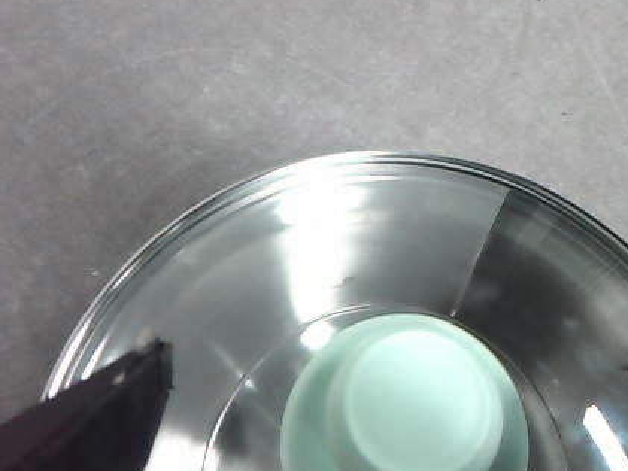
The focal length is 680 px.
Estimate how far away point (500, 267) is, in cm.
20.3
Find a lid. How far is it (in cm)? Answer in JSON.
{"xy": [366, 285], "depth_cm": 20.9}
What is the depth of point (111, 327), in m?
0.163
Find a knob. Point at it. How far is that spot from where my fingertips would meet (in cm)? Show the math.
Where the fingertips would meet: at (410, 357), depth ≈ 12.3 cm
Knob: at (407, 409), depth ≈ 11.4 cm
Ahead = object depth - fingertip depth = 11.4 - 12.3 = -0.9 cm
Right of the fingertips ≈ 0.0 cm
Down from the fingertips ≈ 0.7 cm
Straight-line distance = √(ahead² + right² + down²) = √((-0.9)² + 0.0² + 0.7²) = 1.1 cm
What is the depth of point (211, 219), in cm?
17.3
